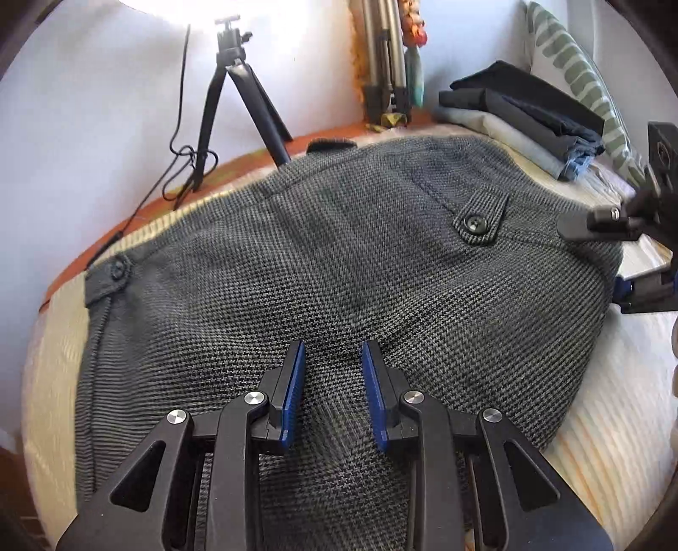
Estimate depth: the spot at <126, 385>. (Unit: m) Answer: 0.10
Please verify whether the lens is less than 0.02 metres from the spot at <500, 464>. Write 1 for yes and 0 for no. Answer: 0
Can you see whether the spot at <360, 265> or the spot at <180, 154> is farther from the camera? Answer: spot at <180, 154>
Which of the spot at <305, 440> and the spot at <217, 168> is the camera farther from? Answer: spot at <217, 168>
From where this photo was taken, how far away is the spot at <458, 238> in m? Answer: 0.13
